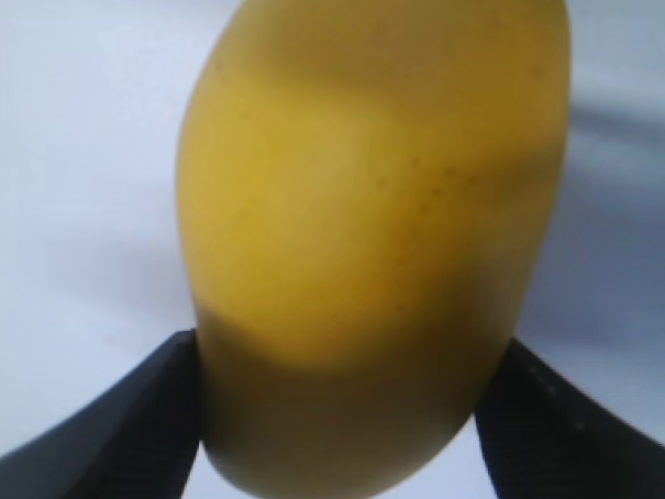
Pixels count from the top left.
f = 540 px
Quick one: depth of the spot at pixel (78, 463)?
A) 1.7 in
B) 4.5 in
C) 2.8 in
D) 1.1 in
C
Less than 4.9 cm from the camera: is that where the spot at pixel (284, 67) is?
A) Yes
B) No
B
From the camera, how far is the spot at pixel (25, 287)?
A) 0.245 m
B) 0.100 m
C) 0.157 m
C
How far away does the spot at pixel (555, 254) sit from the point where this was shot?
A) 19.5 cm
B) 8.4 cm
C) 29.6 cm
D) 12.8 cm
D
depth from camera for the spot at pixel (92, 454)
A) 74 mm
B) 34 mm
A
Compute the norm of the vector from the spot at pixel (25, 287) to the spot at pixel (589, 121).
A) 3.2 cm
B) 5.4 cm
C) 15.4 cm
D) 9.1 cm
C
